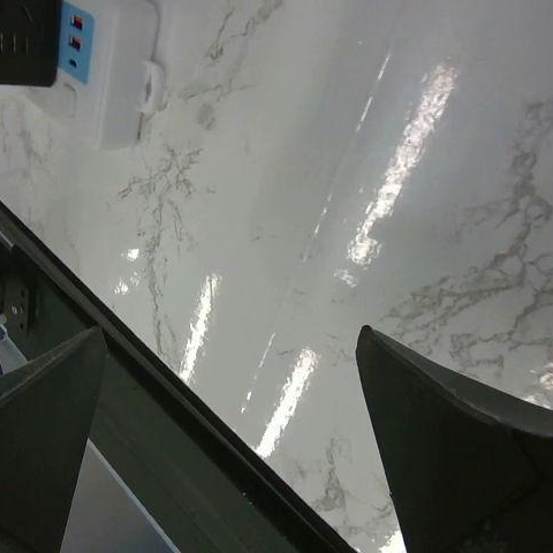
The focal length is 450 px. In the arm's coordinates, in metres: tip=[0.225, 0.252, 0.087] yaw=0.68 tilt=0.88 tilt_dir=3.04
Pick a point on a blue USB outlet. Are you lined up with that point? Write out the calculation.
Blue USB outlet: at (77, 22)
Going straight down, the gripper lands at: (340, 285)
Gap right in the image ≈ -0.143 m
Gap up in the image ≈ 0.124 m
Image right, in the arm's axes = (cos(yaw), sin(yaw)) = (cos(0.68), sin(0.68)) = (0.778, 0.629)
Image up, in the arm's axes = (-sin(yaw), cos(yaw)) = (-0.629, 0.778)
Move = gap right × image right + gap up × image up = -0.143 × (0.778, 0.629) + 0.124 × (-0.629, 0.778) = (-0.189, 0.007) m
New position = tip + move = (0.225, 0.252) + (-0.189, 0.007) = (0.036, 0.259) m
Length of the move = √((-0.189)² + 0.007²) = 0.189 m
Lined up (within 0.02 m)? 0.189 ≥ 0.02, so no
